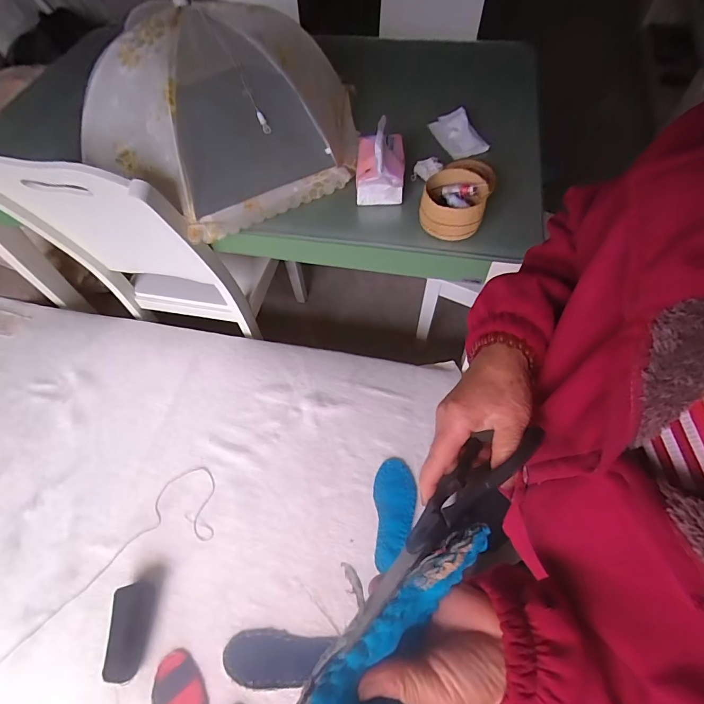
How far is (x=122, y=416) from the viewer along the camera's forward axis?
0.96 metres

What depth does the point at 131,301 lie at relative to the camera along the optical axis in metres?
1.16

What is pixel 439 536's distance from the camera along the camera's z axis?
0.27 metres

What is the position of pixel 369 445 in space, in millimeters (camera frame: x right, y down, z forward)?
(40, 212, 897)

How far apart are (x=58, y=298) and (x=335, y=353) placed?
906 mm

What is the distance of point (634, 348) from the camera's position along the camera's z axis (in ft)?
0.71

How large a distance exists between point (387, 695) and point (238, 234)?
2.422 feet

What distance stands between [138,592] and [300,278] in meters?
1.13

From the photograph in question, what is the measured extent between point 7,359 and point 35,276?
247 millimetres

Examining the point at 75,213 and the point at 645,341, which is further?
the point at 75,213

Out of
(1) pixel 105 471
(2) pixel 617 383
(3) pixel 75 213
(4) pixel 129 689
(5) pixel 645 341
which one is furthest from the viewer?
(1) pixel 105 471

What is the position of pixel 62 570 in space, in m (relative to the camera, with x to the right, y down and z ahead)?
(-0.580, 0.439, 0.794)

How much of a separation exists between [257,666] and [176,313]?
886 millimetres

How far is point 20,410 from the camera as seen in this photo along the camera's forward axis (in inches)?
39.55

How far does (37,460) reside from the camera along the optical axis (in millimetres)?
920

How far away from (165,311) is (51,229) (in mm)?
357

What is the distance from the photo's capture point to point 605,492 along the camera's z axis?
26.6 cm

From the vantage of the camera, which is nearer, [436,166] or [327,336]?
[436,166]

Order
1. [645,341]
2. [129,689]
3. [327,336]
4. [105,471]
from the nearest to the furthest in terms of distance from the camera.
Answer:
[645,341]
[129,689]
[105,471]
[327,336]

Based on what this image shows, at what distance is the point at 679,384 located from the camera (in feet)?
0.66

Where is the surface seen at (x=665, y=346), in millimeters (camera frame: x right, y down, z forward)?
(159, -3, 201)

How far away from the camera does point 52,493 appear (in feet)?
2.85

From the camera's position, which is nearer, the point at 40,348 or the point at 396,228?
the point at 396,228
